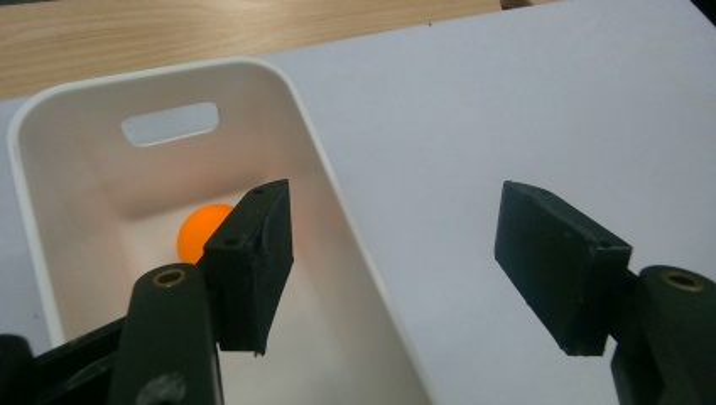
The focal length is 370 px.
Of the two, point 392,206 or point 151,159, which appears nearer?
point 151,159

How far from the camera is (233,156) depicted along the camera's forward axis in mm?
202

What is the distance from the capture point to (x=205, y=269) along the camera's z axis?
7.1cm

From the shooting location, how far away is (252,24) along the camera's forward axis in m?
0.314

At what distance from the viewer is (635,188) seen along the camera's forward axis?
0.316 m

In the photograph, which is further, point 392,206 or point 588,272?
point 392,206

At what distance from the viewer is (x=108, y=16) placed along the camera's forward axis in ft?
0.923

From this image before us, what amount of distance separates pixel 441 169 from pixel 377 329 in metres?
0.161

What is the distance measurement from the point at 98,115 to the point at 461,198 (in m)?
0.222

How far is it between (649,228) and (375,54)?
0.270 metres

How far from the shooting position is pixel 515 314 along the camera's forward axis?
9.61 inches

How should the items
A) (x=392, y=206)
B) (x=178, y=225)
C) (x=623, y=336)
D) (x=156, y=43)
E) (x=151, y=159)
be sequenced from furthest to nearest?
(x=156, y=43) > (x=392, y=206) > (x=178, y=225) > (x=151, y=159) > (x=623, y=336)

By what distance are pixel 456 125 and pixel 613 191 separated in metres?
0.147

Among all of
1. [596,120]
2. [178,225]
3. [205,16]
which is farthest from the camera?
[596,120]

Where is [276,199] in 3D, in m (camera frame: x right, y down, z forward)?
(-0.020, -0.001, 0.089)

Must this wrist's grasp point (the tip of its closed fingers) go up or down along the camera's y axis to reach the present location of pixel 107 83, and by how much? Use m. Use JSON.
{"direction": "up", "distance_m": 0.046}

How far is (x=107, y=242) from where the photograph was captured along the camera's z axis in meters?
0.180

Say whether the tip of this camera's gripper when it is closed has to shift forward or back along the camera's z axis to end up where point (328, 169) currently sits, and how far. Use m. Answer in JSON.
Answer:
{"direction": "forward", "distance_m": 0.029}

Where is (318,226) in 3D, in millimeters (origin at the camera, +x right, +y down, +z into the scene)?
(-19, 11, 173)

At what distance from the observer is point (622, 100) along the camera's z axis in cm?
35.8

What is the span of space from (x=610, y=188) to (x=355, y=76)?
0.234 m

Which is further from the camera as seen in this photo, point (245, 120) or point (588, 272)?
point (245, 120)

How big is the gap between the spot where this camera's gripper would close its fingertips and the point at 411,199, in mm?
153

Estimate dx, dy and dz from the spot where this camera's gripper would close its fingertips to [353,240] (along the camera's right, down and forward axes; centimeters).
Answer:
(-1.2, 1.2, 2.5)

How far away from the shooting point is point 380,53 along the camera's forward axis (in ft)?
1.018

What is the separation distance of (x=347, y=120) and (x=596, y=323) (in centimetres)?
22.8

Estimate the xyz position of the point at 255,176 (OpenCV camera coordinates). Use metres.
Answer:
(-0.062, -0.016, 0.223)
